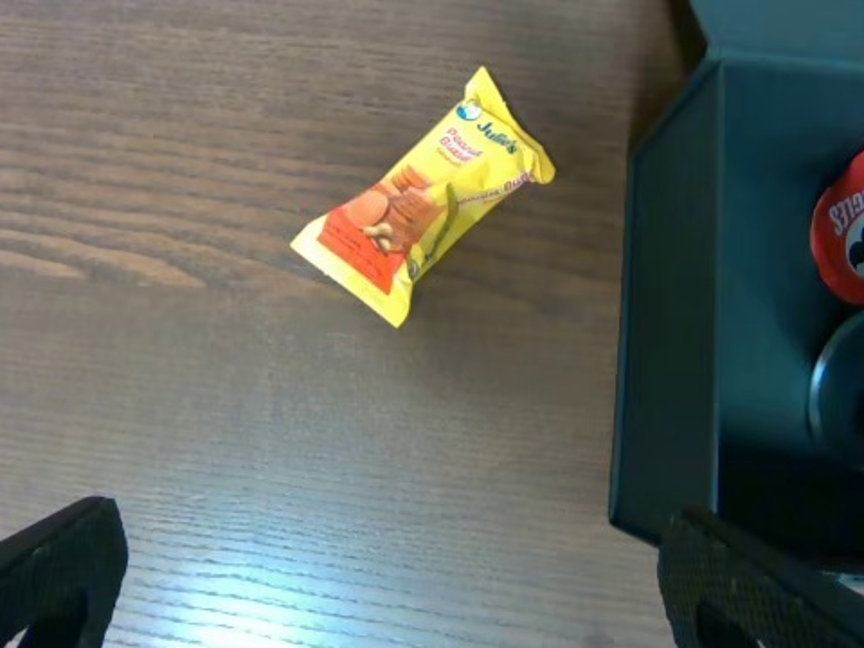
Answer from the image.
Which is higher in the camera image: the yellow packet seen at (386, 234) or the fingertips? the yellow packet seen at (386, 234)
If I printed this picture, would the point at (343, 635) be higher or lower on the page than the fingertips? lower
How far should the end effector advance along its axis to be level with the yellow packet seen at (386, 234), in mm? 178 mm
